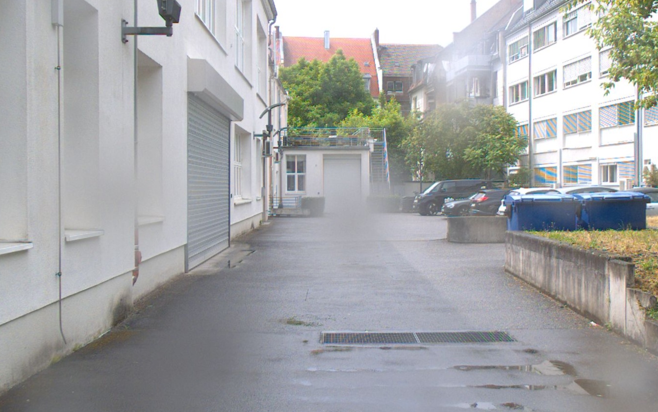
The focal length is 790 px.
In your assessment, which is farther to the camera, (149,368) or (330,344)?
(330,344)

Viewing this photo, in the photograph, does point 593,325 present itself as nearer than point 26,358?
No

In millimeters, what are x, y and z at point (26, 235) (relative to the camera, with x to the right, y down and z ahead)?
(-2467, 226, 6494)

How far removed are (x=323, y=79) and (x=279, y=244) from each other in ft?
193

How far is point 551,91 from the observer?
52.7 metres

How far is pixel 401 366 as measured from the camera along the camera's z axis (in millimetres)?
7539

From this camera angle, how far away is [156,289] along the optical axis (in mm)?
12068

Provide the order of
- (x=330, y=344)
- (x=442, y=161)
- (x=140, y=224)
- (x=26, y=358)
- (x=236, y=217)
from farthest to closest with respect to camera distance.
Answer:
(x=442, y=161) → (x=236, y=217) → (x=140, y=224) → (x=330, y=344) → (x=26, y=358)

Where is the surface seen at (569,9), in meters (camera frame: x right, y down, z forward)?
(3.27, -2.55, 10.67)

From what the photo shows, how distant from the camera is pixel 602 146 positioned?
45400 mm

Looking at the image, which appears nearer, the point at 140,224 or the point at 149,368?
the point at 149,368

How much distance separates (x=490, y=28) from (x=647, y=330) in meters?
70.8

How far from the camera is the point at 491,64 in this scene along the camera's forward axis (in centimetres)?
6439

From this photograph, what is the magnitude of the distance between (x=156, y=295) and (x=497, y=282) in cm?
548

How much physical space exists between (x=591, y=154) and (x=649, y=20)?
38.5 m

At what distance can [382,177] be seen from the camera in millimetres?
58944

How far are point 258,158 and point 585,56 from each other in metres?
26.1

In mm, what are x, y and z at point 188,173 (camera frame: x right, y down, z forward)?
(-2572, -576, 14512)

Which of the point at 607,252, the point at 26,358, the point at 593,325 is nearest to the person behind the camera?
the point at 26,358

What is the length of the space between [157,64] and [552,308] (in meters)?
6.64

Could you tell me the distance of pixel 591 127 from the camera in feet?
154

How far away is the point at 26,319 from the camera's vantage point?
21.0 ft

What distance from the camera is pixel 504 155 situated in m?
55.5
